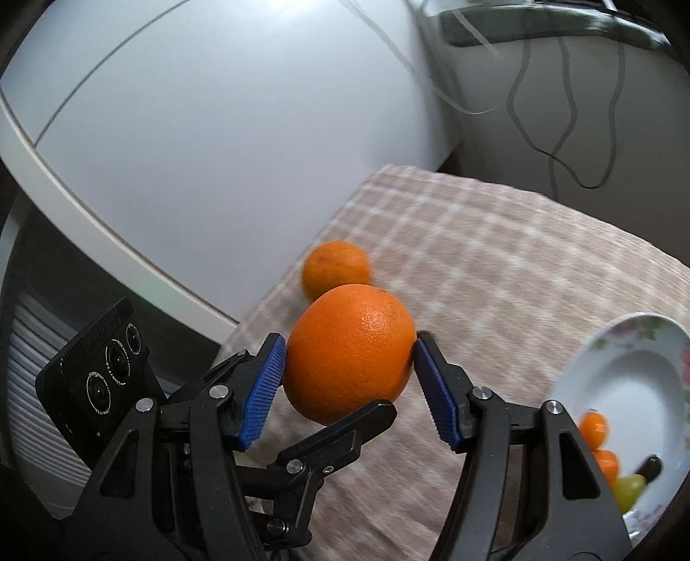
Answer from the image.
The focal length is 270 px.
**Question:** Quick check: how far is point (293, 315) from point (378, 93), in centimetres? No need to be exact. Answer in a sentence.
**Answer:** The Euclidean distance from point (293, 315) to point (378, 93) measures 37 cm.

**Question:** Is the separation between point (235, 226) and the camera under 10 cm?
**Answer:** no

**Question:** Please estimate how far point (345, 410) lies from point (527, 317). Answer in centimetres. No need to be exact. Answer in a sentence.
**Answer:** Measured point to point, point (345, 410) and point (527, 317) are 17 cm apart.

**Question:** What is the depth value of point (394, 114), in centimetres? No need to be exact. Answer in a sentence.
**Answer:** The depth of point (394, 114) is 41 cm.

